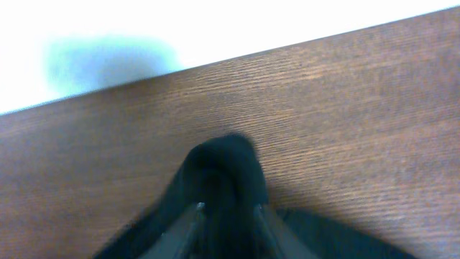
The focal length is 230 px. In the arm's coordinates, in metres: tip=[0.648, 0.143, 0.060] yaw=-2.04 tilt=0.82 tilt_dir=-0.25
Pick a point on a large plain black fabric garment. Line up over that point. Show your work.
Large plain black fabric garment: pixel (218, 180)
Going straight down, the gripper lands at: (249, 216)
Gap right in the image ≈ -0.018 m
Gap up in the image ≈ 0.021 m
Image right, in the arm's axes = (cos(yaw), sin(yaw)) = (cos(-2.04), sin(-2.04)) = (-0.452, -0.892)
Image up, in the arm's axes = (-sin(yaw), cos(yaw)) = (0.892, -0.452)
Move = gap right × image right + gap up × image up = -0.018 × (-0.452, -0.892) + 0.021 × (0.892, -0.452) = (0.027, 0.007) m
Goal = tip + move = (0.648, 0.143) + (0.027, 0.007) = (0.675, 0.150) m
Distance to move = √(0.027² + 0.007²) = 0.028 m
Lined up already (within 0.02 m)? 0.028 ≥ 0.02, so no
